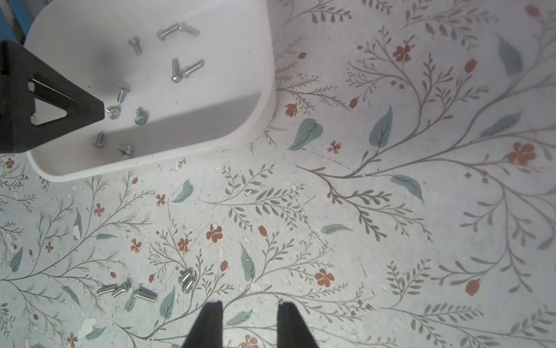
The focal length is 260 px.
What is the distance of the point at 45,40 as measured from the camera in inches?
9.33

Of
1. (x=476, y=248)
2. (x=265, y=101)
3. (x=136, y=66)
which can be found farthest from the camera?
(x=136, y=66)

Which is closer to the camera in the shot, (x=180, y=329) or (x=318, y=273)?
(x=318, y=273)

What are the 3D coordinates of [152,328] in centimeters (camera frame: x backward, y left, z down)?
(-26.0, 13.1, 15.0)

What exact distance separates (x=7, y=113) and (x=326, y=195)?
238mm

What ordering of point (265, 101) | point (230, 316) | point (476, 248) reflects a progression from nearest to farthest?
point (265, 101)
point (476, 248)
point (230, 316)

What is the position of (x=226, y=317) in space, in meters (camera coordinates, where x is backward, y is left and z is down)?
(-0.246, 0.050, 0.126)

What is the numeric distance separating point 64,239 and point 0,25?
24.0 cm

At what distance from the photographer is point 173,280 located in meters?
0.258

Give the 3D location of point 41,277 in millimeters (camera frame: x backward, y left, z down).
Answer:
(-295, 296, 121)

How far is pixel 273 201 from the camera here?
24.2 cm

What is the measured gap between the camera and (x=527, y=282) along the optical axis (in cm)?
20.3

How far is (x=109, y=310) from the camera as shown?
10.71 inches

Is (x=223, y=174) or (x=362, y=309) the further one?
(x=223, y=174)

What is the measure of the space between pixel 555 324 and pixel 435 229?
0.281 ft

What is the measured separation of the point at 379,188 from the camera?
225 mm

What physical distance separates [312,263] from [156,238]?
0.162 m

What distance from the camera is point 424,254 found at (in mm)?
216

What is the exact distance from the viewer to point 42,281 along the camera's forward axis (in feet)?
0.965

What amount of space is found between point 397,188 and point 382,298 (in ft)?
0.271

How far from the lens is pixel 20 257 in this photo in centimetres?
30.3

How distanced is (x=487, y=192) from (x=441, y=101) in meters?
0.070

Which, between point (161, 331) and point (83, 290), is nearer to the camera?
point (161, 331)
